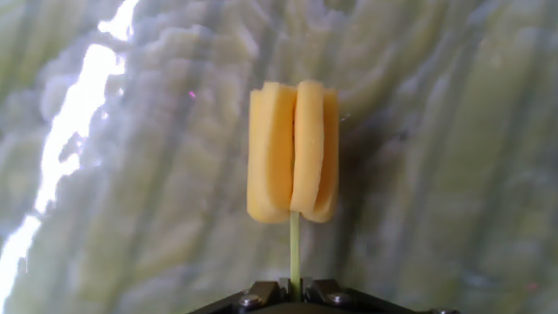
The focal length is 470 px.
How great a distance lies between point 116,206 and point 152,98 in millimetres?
73

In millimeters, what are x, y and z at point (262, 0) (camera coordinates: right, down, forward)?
(-10, -98, 296)

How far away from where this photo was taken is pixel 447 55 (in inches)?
10.97

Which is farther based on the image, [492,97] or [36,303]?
[36,303]

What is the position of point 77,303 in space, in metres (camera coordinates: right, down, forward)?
(-0.128, 0.093, 0.308)

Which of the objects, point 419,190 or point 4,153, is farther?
point 4,153

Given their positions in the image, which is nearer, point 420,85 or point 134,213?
point 420,85

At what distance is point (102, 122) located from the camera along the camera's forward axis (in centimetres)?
30.9

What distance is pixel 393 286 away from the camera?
280mm

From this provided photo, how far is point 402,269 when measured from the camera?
28.0cm

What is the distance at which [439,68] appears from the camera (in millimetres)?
279

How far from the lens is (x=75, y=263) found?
1.013 feet

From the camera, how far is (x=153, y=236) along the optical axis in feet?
0.992

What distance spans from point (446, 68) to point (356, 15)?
0.207ft

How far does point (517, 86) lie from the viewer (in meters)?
0.272

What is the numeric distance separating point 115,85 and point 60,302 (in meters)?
0.143

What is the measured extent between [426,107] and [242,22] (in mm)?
126

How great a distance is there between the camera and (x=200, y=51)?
0.989 feet

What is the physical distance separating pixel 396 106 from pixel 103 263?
20.9 cm

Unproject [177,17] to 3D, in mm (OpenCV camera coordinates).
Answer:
(-65, -89, 304)

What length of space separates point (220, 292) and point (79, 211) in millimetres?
105
